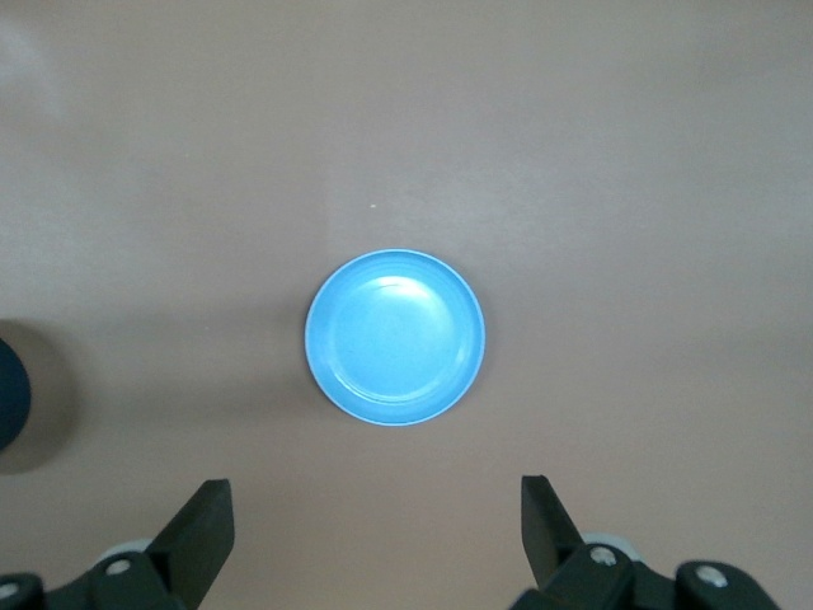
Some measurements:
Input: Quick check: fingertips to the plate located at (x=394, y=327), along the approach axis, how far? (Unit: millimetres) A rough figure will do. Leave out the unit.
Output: 389
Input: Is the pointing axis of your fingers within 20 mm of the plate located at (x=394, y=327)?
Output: yes
